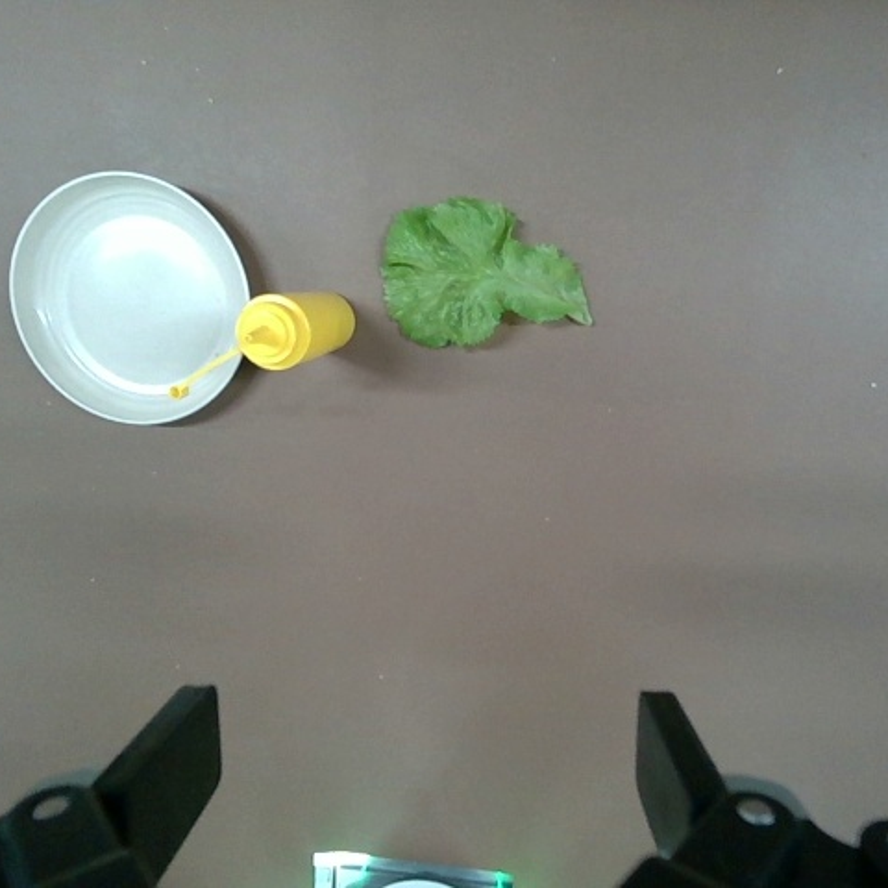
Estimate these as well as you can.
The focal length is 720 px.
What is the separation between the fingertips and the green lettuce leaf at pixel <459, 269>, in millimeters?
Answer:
about 439 millimeters
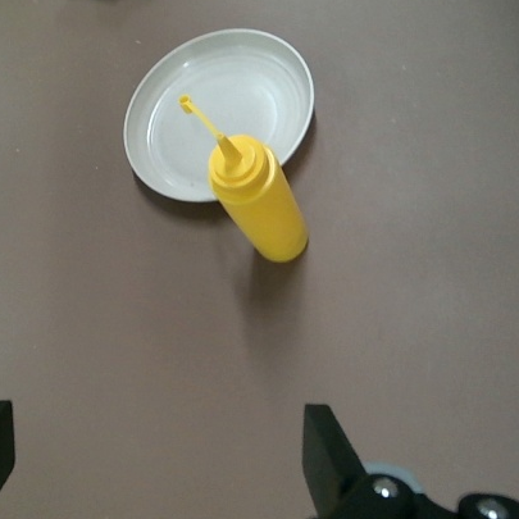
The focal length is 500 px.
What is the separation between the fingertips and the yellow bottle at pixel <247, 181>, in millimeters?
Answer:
about 177 millimeters
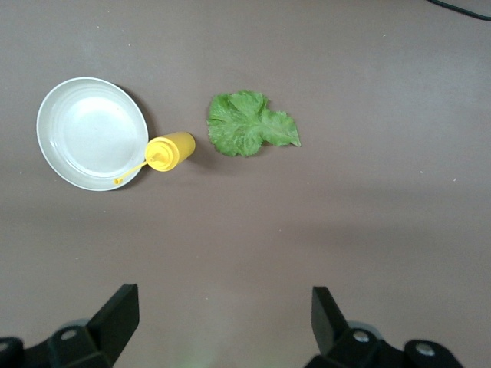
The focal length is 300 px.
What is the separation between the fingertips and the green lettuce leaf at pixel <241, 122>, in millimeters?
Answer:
about 394 millimeters
